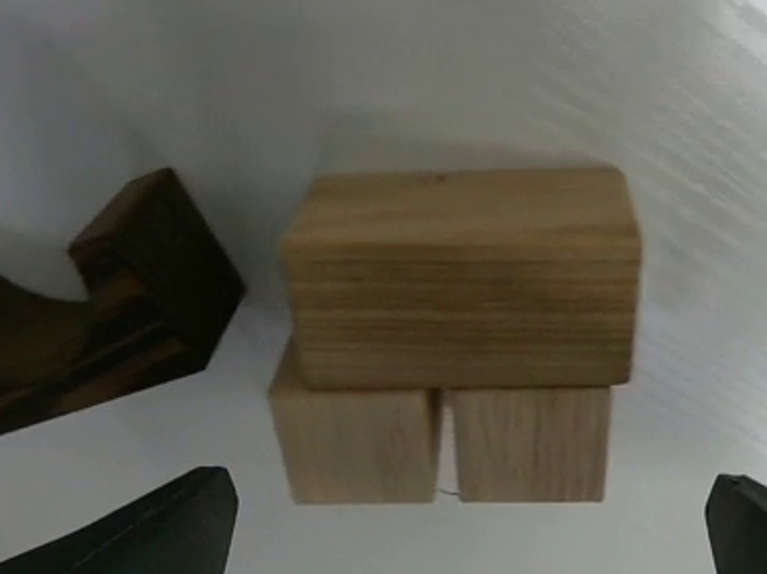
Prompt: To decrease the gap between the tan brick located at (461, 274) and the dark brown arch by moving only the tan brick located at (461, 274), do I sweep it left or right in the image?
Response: left

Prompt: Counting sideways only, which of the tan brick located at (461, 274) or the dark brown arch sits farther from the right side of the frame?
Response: the dark brown arch

